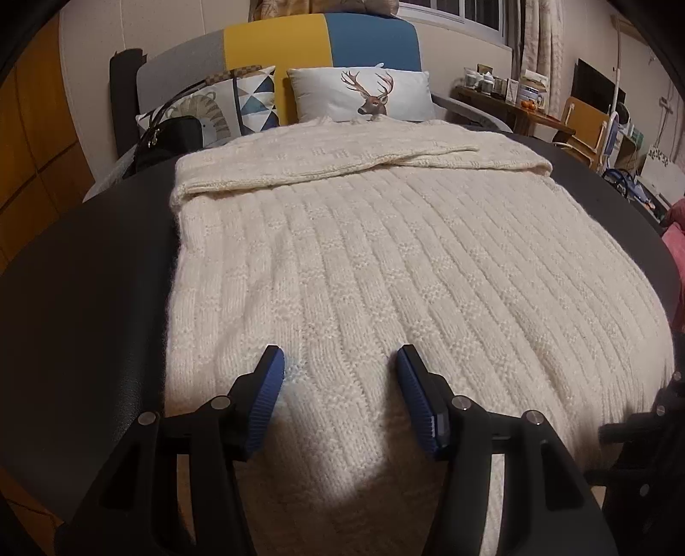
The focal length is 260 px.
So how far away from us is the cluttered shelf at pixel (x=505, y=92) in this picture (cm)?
83.6 centimeters.

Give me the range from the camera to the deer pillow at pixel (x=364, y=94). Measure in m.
0.689 meters.

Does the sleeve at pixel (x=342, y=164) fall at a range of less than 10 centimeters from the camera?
No.

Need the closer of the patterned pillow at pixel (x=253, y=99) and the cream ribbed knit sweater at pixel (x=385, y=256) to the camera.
The cream ribbed knit sweater.

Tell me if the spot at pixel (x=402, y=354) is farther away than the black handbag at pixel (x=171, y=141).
No.

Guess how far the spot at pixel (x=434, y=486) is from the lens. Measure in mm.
77 millimeters.

